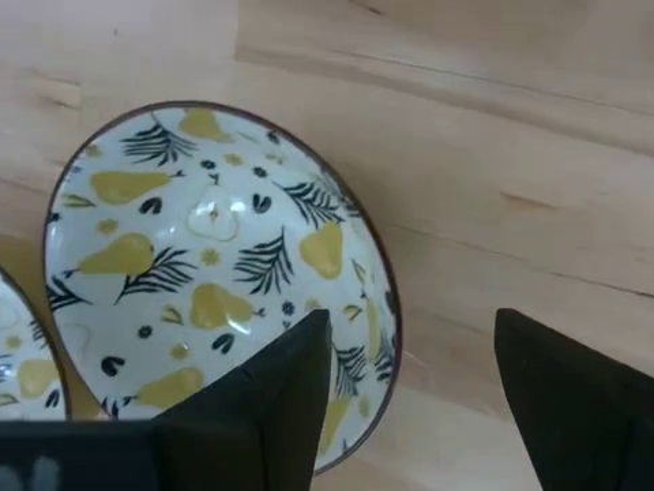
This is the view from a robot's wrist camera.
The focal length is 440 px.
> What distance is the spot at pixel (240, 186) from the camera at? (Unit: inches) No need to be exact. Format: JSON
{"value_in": 7}
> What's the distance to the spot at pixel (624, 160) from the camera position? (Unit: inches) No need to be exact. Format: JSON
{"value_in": 5}
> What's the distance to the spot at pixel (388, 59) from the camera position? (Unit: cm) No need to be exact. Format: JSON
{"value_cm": 15}
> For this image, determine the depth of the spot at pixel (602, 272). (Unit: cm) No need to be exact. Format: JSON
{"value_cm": 14}
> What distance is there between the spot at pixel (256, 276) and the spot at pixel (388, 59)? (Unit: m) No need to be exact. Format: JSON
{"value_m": 0.09}
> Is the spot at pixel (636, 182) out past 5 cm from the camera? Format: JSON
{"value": true}
